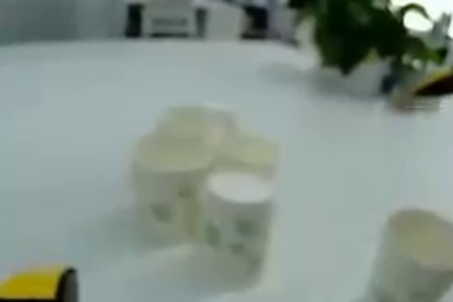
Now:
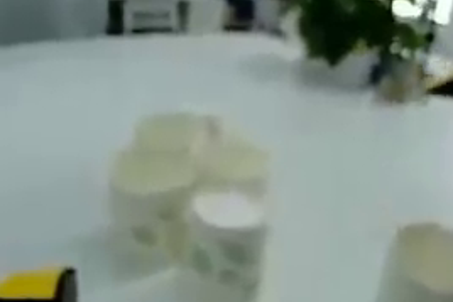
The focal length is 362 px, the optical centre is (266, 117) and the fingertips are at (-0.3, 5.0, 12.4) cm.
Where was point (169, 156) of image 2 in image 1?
[187, 143]
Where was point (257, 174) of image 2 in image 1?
[268, 161]
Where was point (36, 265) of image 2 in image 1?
[44, 258]
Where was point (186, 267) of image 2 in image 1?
[199, 242]
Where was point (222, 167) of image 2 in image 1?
[236, 154]
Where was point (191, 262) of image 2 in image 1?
[204, 237]
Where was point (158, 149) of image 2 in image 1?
[177, 136]
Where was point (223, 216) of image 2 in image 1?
[236, 192]
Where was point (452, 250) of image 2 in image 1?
[447, 238]
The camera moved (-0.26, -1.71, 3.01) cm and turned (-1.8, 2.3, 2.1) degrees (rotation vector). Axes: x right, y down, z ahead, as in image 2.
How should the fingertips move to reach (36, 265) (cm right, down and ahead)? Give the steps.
In image 1: (44, 258)
Lens distortion: too large to triangulate
Depth ≈ 23.8 cm
Right of the camera ≈ -19.2 cm
Down from the camera ≈ 12.4 cm
Offset = (right, down, depth) - fingertips = (-19.2, 12.4, 23.8) - (-0.3, 5.0, 12.4) = (-18.9, 7.4, 11.4) cm
Between the fingers? no
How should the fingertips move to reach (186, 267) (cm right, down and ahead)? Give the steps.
In image 1: (199, 242)
Lens distortion: too large to triangulate
Depth ≈ 25.2 cm
Right of the camera ≈ -6.0 cm
Down from the camera ≈ 11.4 cm
Offset = (right, down, depth) - fingertips = (-6.0, 11.4, 25.2) - (-0.3, 5.0, 12.4) = (-5.7, 6.4, 12.8) cm
Between the fingers? no
